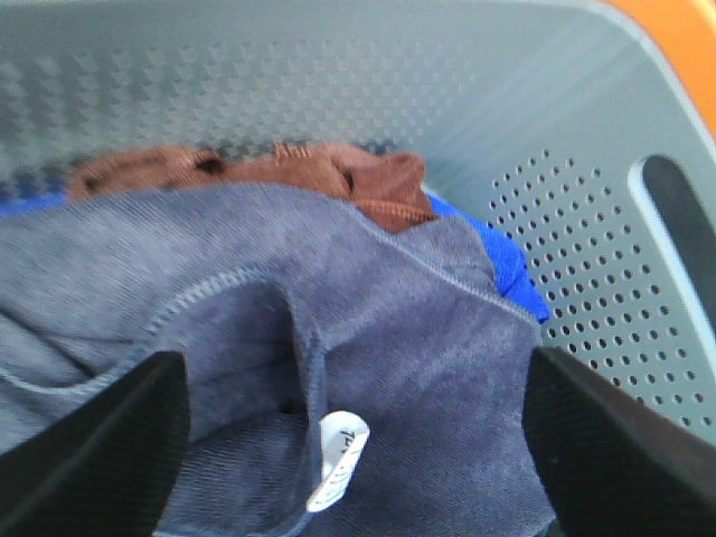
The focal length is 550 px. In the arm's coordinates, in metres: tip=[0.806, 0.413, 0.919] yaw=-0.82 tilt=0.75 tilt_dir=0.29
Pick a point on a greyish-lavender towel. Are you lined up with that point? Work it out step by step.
Greyish-lavender towel: at (281, 337)
Going straight down, the gripper lands at: (238, 397)
Error right in the image ≈ 0.013 m
Error up in the image ≈ 0.024 m
Image right, in the arm's axes = (cos(yaw), sin(yaw)) = (cos(-0.82), sin(-0.82)) = (0.682, -0.731)
Image up, in the arm's axes = (-sin(yaw), cos(yaw)) = (0.731, 0.682)
Move = error right × image right + error up × image up = 0.013 × (0.682, -0.731) + 0.024 × (0.731, 0.682) = (0.026, 0.007) m
Goal = tip + move = (0.806, 0.413) + (0.026, 0.007) = (0.832, 0.420) m
Distance to move = √(0.026² + 0.007²) = 0.027 m
Lined up (within 0.02 m)? 0.027 ≥ 0.02, so no
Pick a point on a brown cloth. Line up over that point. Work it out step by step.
Brown cloth: at (326, 172)
Going straight down, the gripper lands at: (238, 397)
Error right in the image ≈ 0.035 m
Error up in the image ≈ 0.104 m
Image right, in the arm's axes = (cos(yaw), sin(yaw)) = (cos(-0.82), sin(-0.82)) = (0.682, -0.731)
Image up, in the arm's axes = (-sin(yaw), cos(yaw)) = (0.731, 0.682)
Move = error right × image right + error up × image up = 0.035 × (0.682, -0.731) + 0.104 × (0.731, 0.682) = (0.100, 0.045) m
Goal = tip + move = (0.806, 0.413) + (0.100, 0.045) = (0.906, 0.458) m
Distance to move = √(0.100² + 0.045²) = 0.110 m
Lined up already (within 0.02 m)? 0.110 ≥ 0.02, so no
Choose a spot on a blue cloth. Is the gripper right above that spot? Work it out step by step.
Blue cloth: at (509, 270)
Going straight down, the gripper lands at: (238, 397)
Error right in the image ≈ 0.156 m
Error up in the image ≈ 0.075 m
Image right, in the arm's axes = (cos(yaw), sin(yaw)) = (cos(-0.82), sin(-0.82)) = (0.682, -0.731)
Image up, in the arm's axes = (-sin(yaw), cos(yaw)) = (0.731, 0.682)
Move = error right × image right + error up × image up = 0.156 × (0.682, -0.731) + 0.075 × (0.731, 0.682) = (0.161, -0.063) m
Goal = tip + move = (0.806, 0.413) + (0.161, -0.063) = (0.967, 0.350) m
Distance to move = √(0.161² + (-0.063)²) = 0.173 m
Lined up (within 0.02 m)? 0.173 ≥ 0.02, so no
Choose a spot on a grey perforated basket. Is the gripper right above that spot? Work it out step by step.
Grey perforated basket: at (582, 281)
Going straight down, the gripper lands at: (238, 397)
Error right in the image ≈ 0.175 m
Error up in the image ≈ 0.063 m
Image right, in the arm's axes = (cos(yaw), sin(yaw)) = (cos(-0.82), sin(-0.82)) = (0.682, -0.731)
Image up, in the arm's axes = (-sin(yaw), cos(yaw)) = (0.731, 0.682)
Move = error right × image right + error up × image up = 0.175 × (0.682, -0.731) + 0.063 × (0.731, 0.682) = (0.165, -0.085) m
Goal = tip + move = (0.806, 0.413) + (0.165, -0.085) = (0.971, 0.328) m
Distance to move = √(0.165² + (-0.085)²) = 0.186 m
Lined up (within 0.02 m)? 0.186 ≥ 0.02, so no
